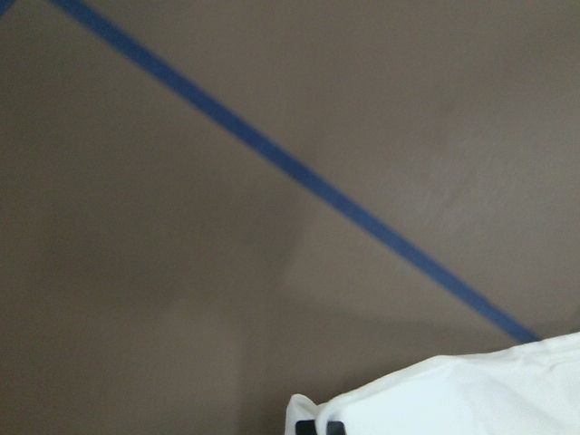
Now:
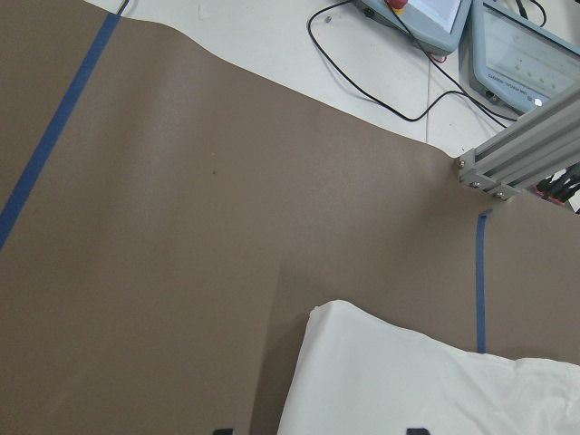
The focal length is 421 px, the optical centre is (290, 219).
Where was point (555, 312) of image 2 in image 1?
out of view
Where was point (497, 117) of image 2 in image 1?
out of view
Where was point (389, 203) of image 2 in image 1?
[573, 33]
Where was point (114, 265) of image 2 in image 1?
out of view
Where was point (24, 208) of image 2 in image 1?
out of view
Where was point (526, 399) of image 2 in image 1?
out of view
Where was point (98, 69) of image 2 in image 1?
out of view
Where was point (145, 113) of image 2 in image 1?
out of view
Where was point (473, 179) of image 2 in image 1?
out of view
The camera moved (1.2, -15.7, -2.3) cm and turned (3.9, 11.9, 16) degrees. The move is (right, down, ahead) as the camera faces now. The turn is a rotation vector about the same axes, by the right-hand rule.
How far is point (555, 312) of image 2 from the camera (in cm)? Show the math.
In image 1: out of view, so can't triangulate
Depth ≈ 44.4 cm
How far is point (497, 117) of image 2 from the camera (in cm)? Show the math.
In image 1: out of view, so can't triangulate
Depth ≈ 69.7 cm
